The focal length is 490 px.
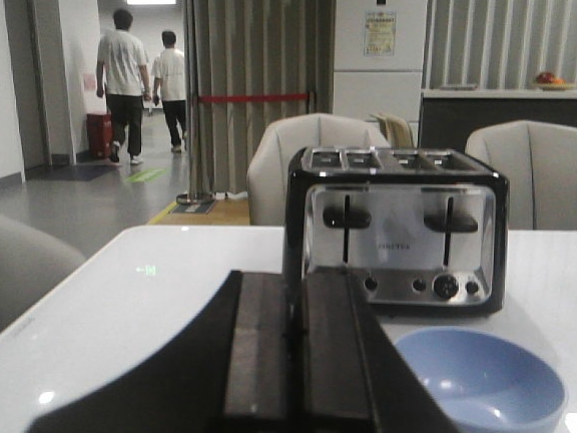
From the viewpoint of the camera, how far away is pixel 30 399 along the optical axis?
0.447m

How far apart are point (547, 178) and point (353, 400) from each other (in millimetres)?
1463

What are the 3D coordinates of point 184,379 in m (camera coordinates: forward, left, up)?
(0.075, 0.016, -0.024)

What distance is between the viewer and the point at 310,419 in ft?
0.235

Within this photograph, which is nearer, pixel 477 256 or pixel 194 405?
pixel 194 405

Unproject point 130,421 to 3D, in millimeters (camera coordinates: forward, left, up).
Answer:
(65, 20, -26)

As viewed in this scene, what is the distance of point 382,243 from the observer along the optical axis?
22.34 inches

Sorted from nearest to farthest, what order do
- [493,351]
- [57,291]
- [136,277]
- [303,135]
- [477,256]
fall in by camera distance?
[493,351] < [477,256] < [57,291] < [136,277] < [303,135]

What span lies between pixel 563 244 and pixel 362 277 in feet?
1.581

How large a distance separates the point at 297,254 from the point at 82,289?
30.4 cm

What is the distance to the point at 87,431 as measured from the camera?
0.204 feet

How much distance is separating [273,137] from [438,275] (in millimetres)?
1003

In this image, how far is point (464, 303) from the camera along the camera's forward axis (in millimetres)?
566

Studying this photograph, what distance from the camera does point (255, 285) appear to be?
109mm

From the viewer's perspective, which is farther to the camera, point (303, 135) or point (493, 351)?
point (303, 135)

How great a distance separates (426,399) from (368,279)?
506 mm

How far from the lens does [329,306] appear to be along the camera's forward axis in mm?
101

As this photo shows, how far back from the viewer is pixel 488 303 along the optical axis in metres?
0.568

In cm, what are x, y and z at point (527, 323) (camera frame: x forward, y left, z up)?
(58.8, -28.3, -12.6)

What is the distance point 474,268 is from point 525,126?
985mm

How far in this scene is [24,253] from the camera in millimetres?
723

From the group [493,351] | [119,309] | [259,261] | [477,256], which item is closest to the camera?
[493,351]

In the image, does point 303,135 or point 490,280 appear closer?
point 490,280
